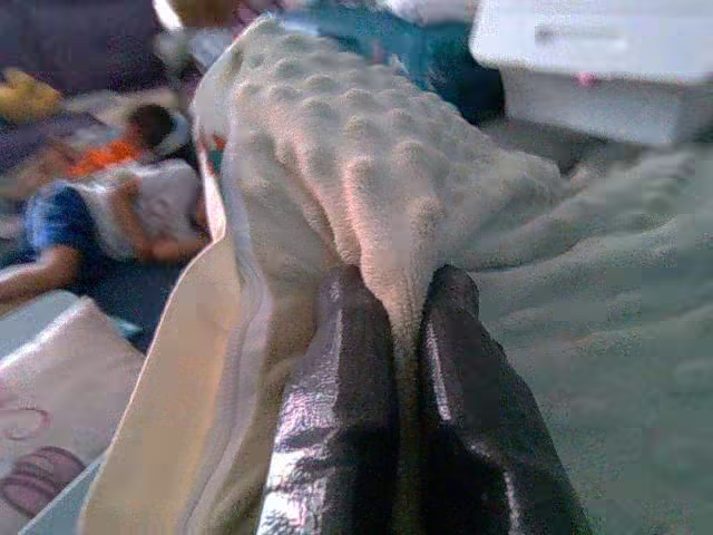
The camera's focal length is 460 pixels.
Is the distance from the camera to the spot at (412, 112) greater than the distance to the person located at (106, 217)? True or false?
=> False.
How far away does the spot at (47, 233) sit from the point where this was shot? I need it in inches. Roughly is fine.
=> ~37 in.
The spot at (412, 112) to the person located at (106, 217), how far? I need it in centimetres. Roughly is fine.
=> ~104 cm.
